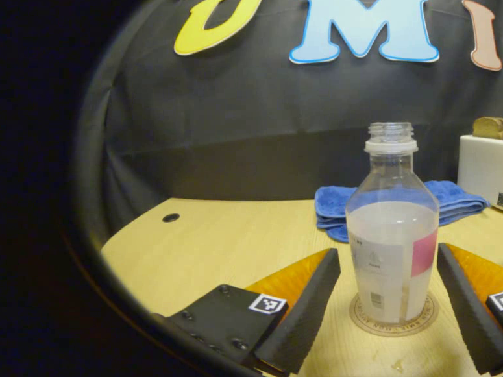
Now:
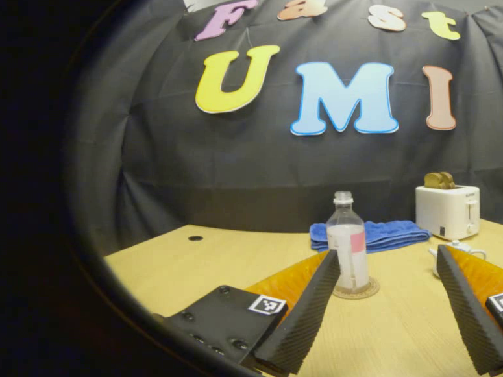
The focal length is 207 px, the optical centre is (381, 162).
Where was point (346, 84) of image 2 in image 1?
[367, 6]
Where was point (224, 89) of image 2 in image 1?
[207, 27]
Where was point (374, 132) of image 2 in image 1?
[406, 60]
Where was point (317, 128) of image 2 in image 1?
[326, 54]
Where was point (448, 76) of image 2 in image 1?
[491, 15]
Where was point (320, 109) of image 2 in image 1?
[331, 32]
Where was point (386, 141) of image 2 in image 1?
[422, 73]
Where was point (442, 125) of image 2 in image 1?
[489, 64]
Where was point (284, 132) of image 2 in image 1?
[281, 62]
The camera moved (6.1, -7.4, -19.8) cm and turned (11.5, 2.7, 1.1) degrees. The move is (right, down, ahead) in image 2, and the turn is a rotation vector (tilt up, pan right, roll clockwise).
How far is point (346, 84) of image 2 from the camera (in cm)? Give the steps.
In image 1: (367, 6)
Lens distortion: too large to triangulate
Estimated depth: about 72.2 cm
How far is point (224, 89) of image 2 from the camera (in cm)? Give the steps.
In image 1: (207, 27)
Lens distortion: too large to triangulate
Estimated depth: about 61.8 cm
